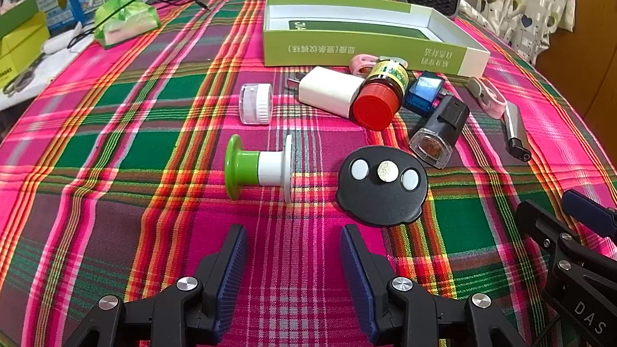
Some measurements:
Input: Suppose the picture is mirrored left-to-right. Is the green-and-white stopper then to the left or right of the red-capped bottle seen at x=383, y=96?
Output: right
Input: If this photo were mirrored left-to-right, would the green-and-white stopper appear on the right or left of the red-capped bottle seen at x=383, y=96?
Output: right
